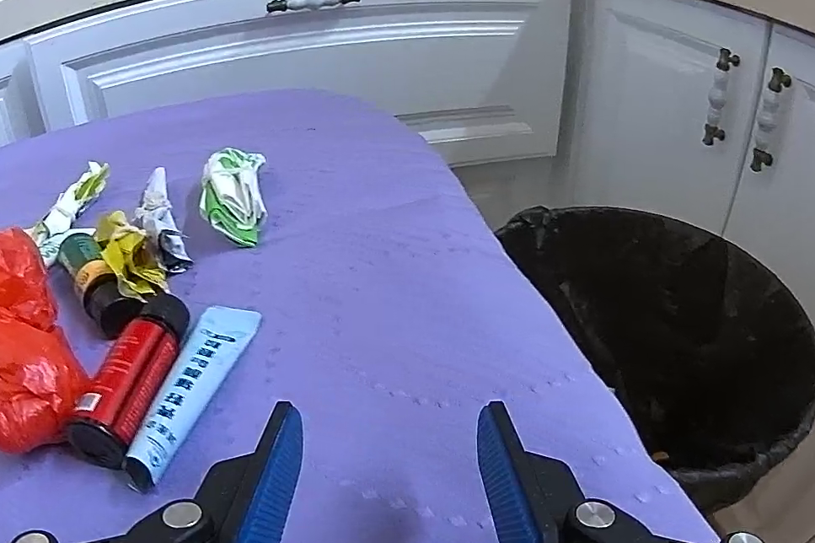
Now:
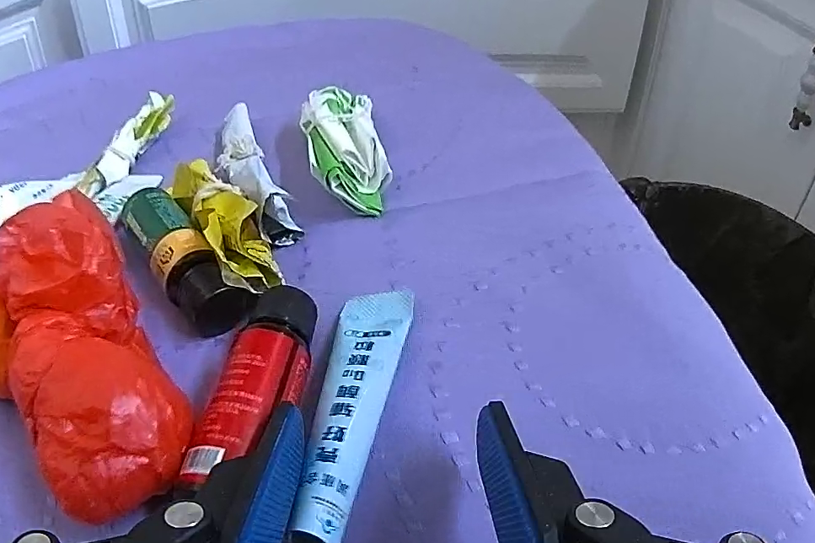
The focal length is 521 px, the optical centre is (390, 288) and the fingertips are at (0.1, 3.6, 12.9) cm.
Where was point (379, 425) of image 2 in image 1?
[215, 395]
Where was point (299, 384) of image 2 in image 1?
[164, 359]
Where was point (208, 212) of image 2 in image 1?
[115, 247]
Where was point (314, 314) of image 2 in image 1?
[187, 316]
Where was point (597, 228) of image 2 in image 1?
[433, 238]
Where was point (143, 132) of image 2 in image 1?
[82, 194]
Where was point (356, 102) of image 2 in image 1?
[246, 158]
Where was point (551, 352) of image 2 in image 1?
[366, 335]
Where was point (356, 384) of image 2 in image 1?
[199, 369]
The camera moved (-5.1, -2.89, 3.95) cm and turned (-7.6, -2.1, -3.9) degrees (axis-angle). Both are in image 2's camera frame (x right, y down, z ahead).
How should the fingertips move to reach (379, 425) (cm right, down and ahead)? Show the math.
Same point in image 1: (215, 395)
Lens distortion: too large to triangulate
Depth by eye ≈ 13.9 cm
Right of the camera = (x - centre x) × depth / focal length = (379 - 390) × 13.9 / 521 = -0.3 cm
Down from the camera = (y - centre y) × depth / focal length = (425 - 288) × 13.9 / 521 = 3.7 cm
Offset = (right, down, depth) - fingertips = (-0.3, 3.7, 13.9) - (0.1, 3.6, 12.9) = (-0.4, 0.1, 1.0) cm
Would closing now pinch that exact spot? maybe
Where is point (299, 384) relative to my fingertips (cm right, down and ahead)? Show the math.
Same point in image 1: (164, 359)
Lens distortion: too large to triangulate
Depth by eye ≈ 13.6 cm
Right of the camera = (x - centre x) × depth / focal length = (299 - 390) × 13.6 / 521 = -2.4 cm
Down from the camera = (y - centre y) × depth / focal length = (384 - 288) × 13.6 / 521 = 2.5 cm
Offset = (right, down, depth) - fingertips = (-2.4, 2.5, 13.6) - (0.1, 3.6, 12.9) = (-2.5, -1.1, 0.7) cm
Would closing now pinch that exact spot? maybe
